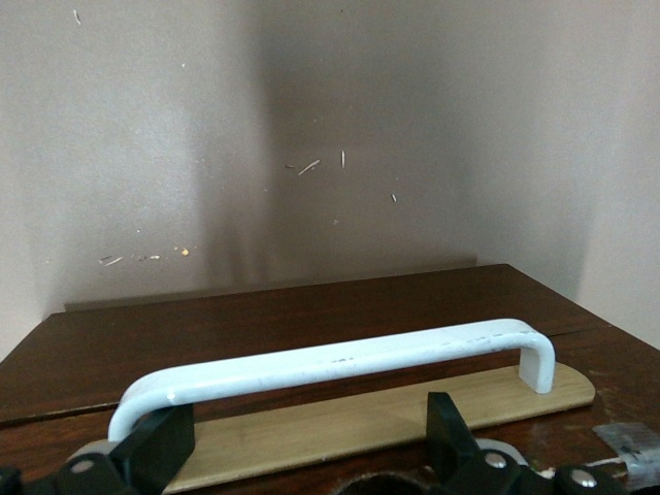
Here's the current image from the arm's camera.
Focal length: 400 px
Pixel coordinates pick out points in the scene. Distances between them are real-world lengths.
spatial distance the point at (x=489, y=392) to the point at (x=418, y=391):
3.0 cm
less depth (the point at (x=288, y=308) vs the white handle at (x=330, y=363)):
the white handle at (x=330, y=363)
